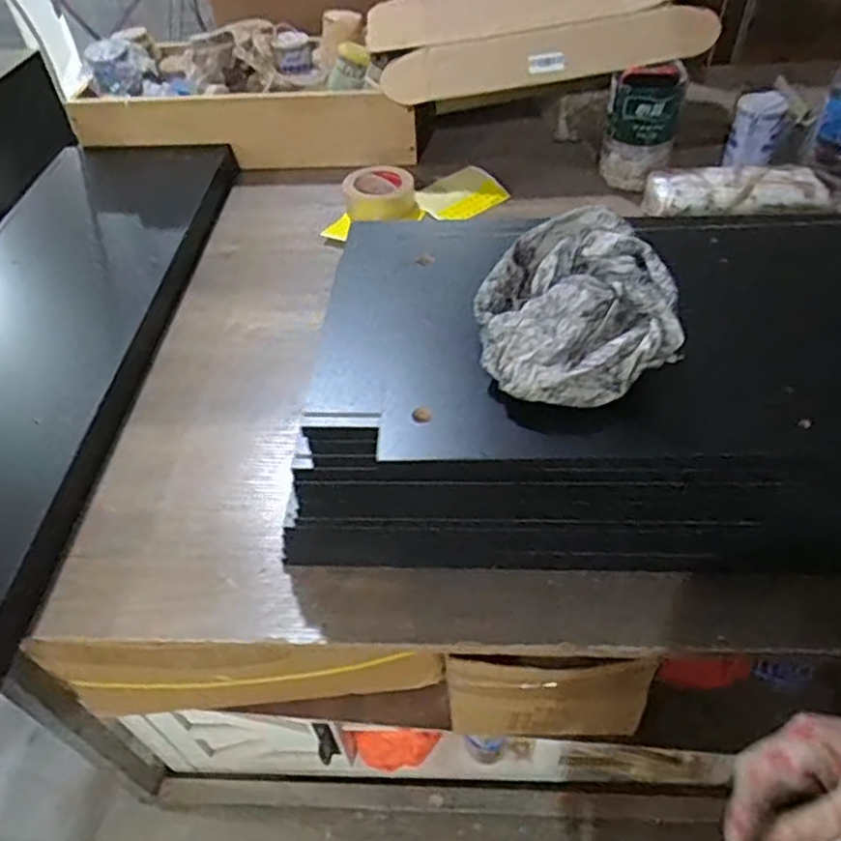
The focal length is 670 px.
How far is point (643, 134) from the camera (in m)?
0.957
